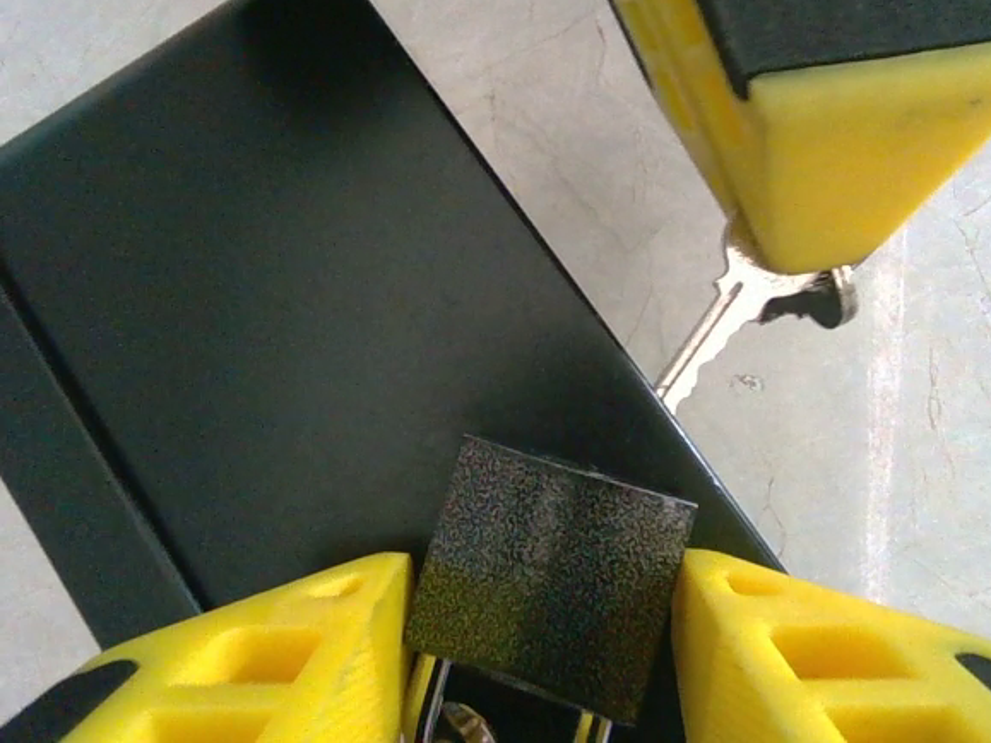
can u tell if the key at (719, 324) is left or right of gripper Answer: right
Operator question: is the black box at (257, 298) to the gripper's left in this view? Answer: yes
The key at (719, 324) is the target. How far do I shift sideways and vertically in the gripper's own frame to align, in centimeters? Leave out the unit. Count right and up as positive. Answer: [2.7, 2.8]
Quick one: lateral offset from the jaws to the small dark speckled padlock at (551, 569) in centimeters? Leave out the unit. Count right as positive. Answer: 0.1
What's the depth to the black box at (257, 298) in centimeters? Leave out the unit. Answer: 10.0
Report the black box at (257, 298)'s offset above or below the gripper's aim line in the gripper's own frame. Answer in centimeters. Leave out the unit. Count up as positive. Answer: 3.3
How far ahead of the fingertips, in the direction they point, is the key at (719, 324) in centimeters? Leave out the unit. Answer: 2.6
